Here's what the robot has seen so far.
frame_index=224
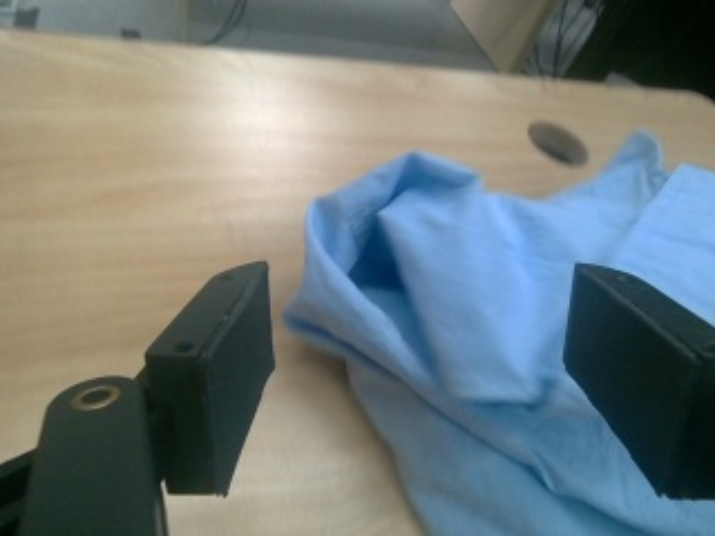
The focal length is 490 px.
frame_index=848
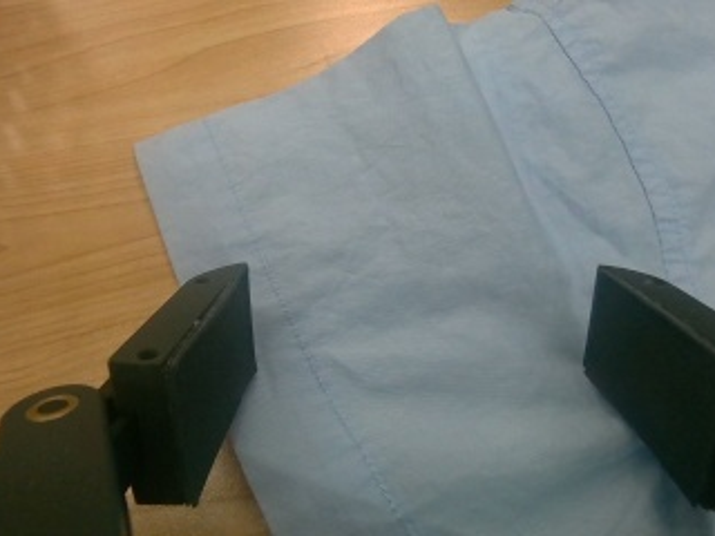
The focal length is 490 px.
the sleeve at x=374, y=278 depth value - 97 mm
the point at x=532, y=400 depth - 85 mm
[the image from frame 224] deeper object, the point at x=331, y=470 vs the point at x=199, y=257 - the point at x=199, y=257
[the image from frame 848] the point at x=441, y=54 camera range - 128 mm
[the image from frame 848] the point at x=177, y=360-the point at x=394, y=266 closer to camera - the point at x=177, y=360
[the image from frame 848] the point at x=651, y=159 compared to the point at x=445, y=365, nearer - the point at x=445, y=365
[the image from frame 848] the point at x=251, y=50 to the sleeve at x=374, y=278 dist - 101 mm
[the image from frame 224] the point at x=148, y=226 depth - 217 mm
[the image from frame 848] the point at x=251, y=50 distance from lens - 158 mm
